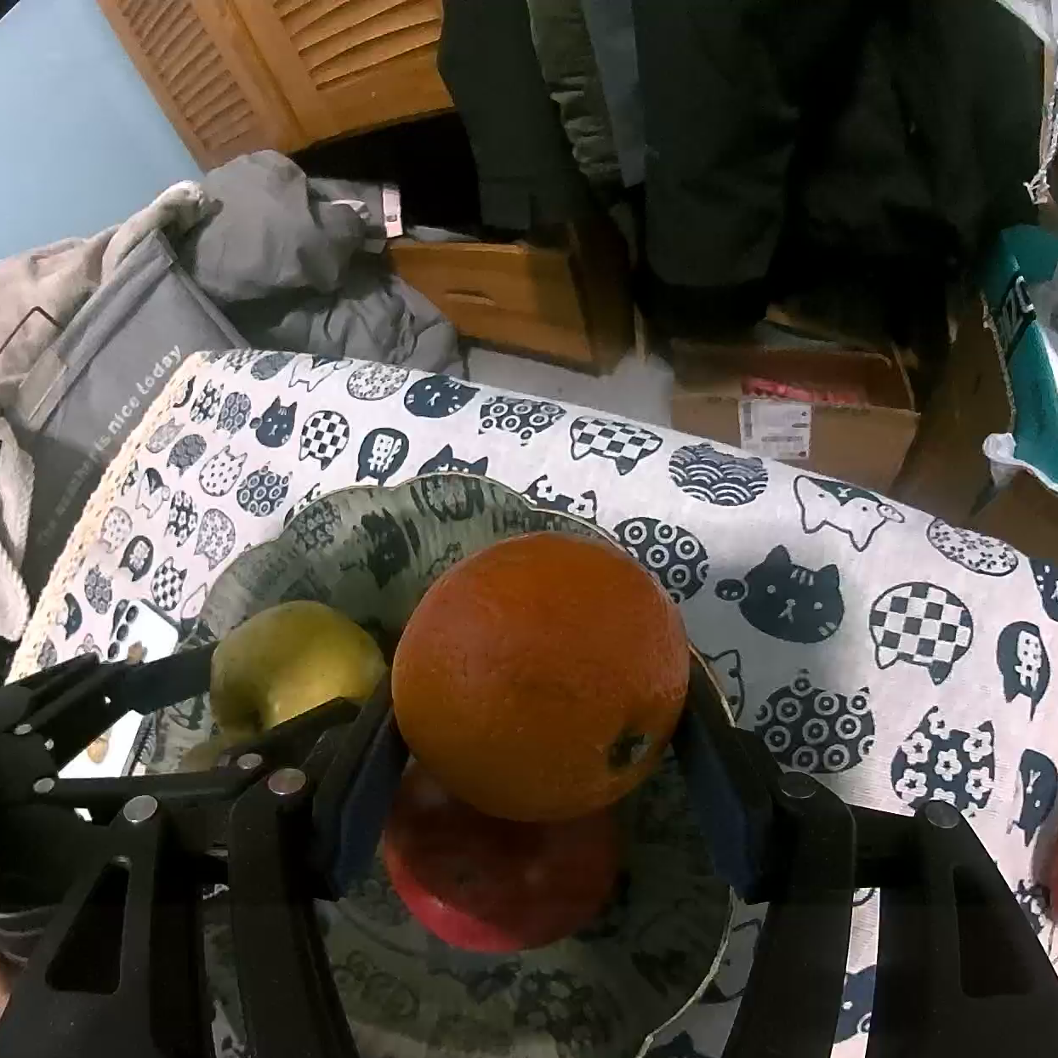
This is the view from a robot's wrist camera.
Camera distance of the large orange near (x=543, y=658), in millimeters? 86 millimeters
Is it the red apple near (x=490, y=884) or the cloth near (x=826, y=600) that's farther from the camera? The cloth
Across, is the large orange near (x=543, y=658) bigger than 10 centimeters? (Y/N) N
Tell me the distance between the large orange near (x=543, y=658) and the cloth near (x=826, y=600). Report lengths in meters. 0.134 meters
